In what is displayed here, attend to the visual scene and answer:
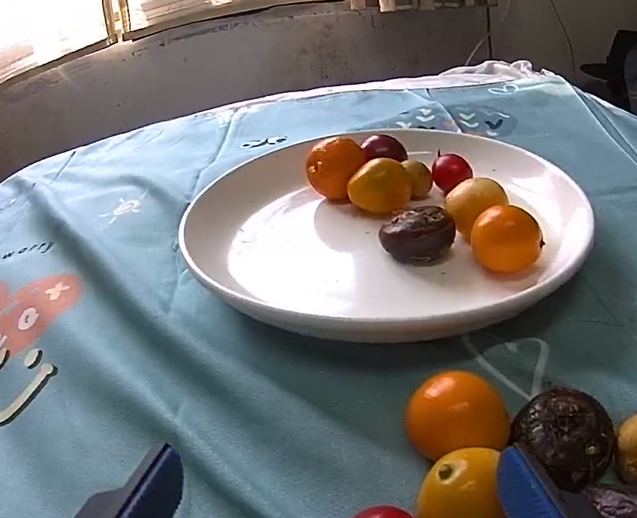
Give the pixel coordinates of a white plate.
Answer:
(262, 288)

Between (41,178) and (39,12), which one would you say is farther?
(39,12)

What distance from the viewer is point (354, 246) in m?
0.29

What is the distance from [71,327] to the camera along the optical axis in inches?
9.91

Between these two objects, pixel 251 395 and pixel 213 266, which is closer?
pixel 251 395

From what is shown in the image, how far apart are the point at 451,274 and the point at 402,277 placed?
2.7cm

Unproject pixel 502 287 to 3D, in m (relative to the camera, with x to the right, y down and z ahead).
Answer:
(0.097, 0.013, 0.232)

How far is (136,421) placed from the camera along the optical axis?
191 mm

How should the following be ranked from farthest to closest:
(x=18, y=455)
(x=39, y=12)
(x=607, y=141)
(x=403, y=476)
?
(x=39, y=12), (x=607, y=141), (x=18, y=455), (x=403, y=476)

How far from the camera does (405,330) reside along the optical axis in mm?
182

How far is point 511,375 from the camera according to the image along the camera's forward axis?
0.19 metres

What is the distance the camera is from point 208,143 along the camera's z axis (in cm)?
53.6

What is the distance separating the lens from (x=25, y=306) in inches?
10.93

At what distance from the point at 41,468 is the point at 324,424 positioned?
5.43 inches

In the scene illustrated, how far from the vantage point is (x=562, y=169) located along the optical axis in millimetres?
334

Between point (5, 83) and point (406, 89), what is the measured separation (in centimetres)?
95.5

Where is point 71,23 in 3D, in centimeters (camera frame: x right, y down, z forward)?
(-57.2, -56.8, 87.3)
